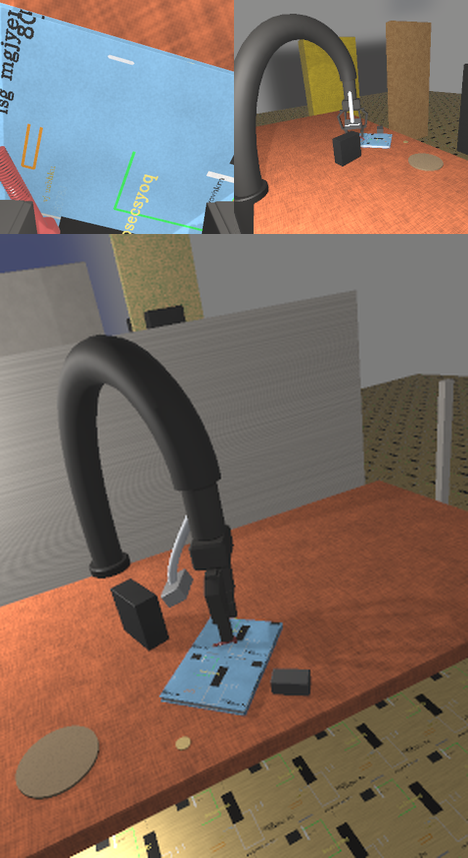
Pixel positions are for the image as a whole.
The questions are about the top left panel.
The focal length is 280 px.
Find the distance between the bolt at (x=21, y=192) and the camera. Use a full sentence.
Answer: The distance between the lens and the bolt at (x=21, y=192) is 86 mm.
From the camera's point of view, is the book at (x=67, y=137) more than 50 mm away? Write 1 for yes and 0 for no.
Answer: 1
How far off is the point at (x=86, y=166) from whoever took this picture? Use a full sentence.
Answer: In this image, the depth of the point at (x=86, y=166) is roughly 91 mm.
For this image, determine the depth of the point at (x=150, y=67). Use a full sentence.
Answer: The point at (x=150, y=67) has a depth from the camera of 78 mm.
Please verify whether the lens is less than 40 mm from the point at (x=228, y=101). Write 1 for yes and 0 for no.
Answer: 0
